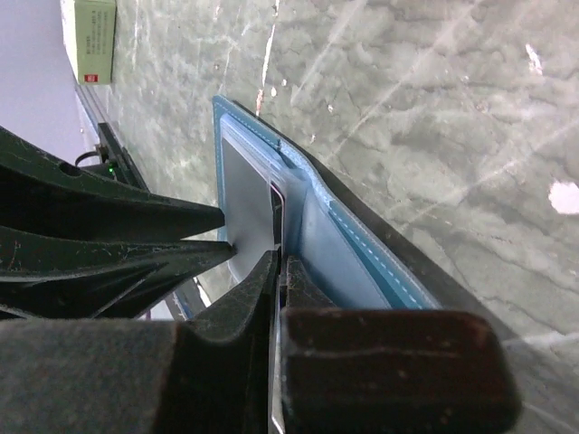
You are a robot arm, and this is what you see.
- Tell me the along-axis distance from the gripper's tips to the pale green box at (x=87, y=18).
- The pale green box: 0.241 m.
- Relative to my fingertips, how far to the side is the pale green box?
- For the pale green box: 0.178 m to the left.
